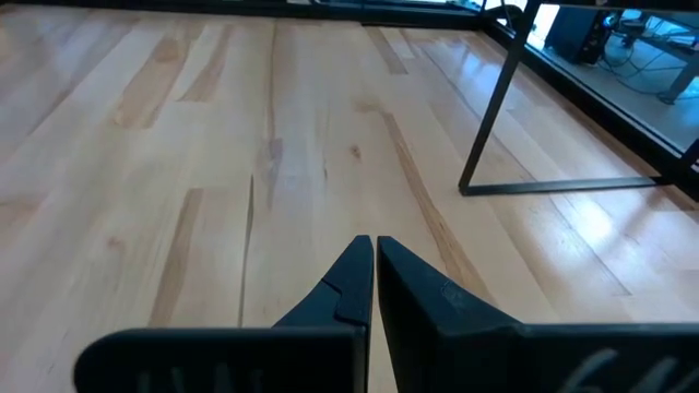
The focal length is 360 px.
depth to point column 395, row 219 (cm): 24.7
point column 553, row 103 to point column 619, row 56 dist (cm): 348.3
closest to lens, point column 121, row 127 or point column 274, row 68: point column 121, row 127
